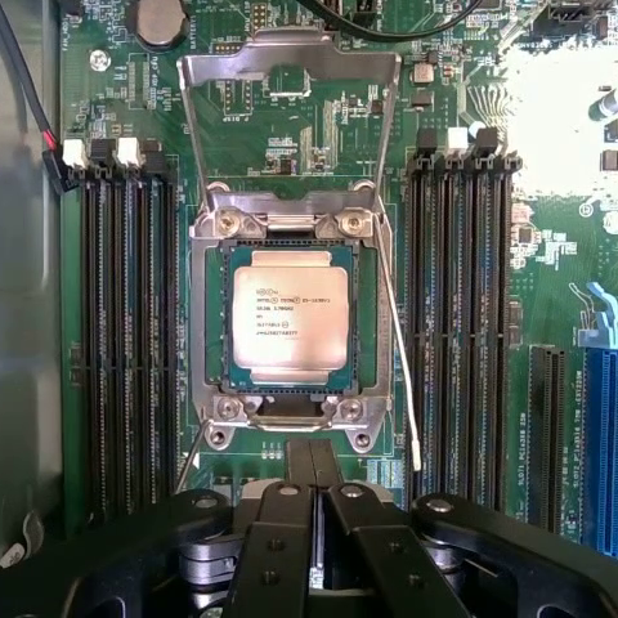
> Would rotating the camera to the right push the green motherboard @ x=572, y=269 further from the centre of view?
a. yes
b. no
b. no
> Turn this picture through a half turn: is the green motherboard @ x=572, y=269 then on the right or left of it?
a. right
b. left
b. left
